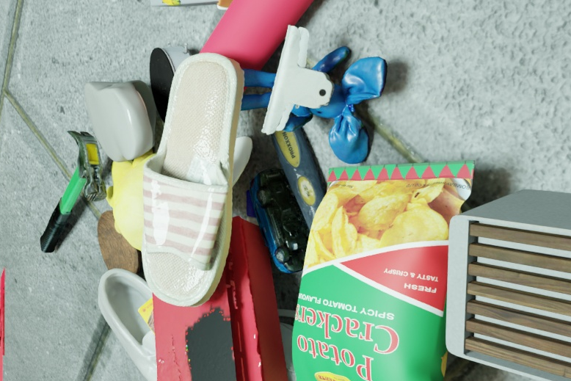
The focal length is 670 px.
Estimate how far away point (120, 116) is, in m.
0.834
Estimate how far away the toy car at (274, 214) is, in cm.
76.0
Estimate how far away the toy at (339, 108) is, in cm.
68.3
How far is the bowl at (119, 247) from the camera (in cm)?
102.3
